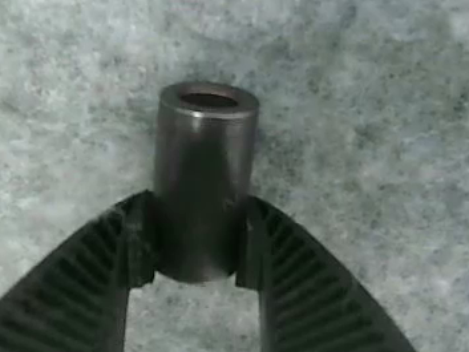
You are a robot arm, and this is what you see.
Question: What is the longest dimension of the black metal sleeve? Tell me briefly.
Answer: Looks like 3.9 centimetres.

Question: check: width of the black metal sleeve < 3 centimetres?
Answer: yes

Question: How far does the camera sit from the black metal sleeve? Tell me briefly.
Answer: I'd estimate 10.7 centimetres.

